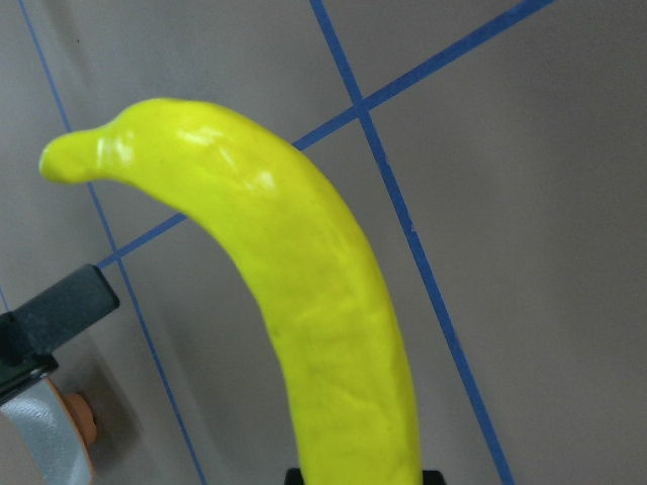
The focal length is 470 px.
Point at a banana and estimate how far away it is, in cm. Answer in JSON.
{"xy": [196, 156], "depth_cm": 12.1}
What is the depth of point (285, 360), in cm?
13.1
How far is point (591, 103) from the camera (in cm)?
28.2
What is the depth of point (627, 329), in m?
0.296
